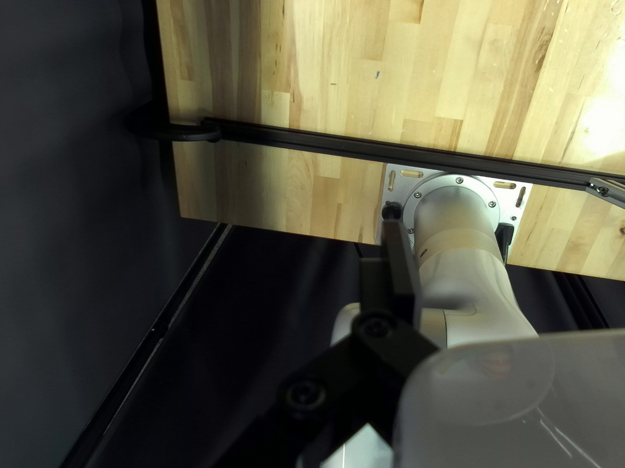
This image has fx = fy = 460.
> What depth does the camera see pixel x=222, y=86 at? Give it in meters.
It's roughly 0.576 meters from the lens.
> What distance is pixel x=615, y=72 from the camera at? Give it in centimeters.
I'd estimate 48.5 centimeters.
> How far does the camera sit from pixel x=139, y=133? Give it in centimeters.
Maybe 58.0 centimeters.
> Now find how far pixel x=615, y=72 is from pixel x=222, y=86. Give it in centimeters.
About 45.1 centimeters apart.
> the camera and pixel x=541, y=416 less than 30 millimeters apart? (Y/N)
N
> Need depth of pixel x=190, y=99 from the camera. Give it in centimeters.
About 59.3 centimeters from the camera.
